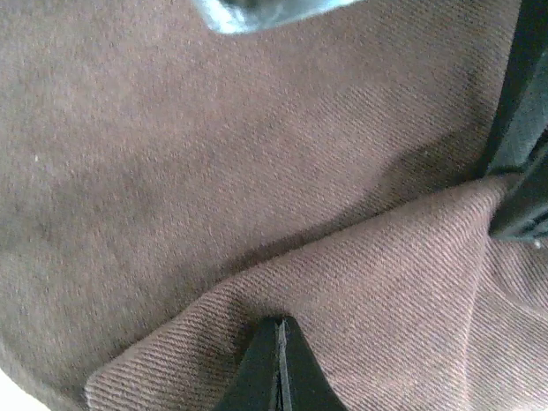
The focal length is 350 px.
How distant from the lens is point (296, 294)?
89 mm

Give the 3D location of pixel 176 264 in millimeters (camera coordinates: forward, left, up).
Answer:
(106, 30, -18)

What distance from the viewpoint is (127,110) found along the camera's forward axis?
0.365ft

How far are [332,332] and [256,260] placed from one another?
0.03m

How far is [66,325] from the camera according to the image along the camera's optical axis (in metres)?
0.11

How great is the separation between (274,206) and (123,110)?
58mm

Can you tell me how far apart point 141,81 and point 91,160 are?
31 mm

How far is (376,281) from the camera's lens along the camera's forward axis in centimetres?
9.1

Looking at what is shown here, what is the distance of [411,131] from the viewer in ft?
0.34

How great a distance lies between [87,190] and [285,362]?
8.8cm

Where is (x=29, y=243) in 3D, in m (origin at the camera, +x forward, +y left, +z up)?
(0.113, 0.081, -0.013)

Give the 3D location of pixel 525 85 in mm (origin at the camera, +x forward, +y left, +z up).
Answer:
(75, -55, 26)

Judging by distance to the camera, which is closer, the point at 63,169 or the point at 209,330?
the point at 209,330

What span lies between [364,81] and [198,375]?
9.6 cm

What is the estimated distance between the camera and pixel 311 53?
105 mm

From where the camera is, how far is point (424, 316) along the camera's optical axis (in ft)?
0.30

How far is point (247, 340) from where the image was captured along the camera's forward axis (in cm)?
9.0

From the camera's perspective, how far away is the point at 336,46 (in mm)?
105

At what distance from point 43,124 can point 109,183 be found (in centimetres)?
3.0
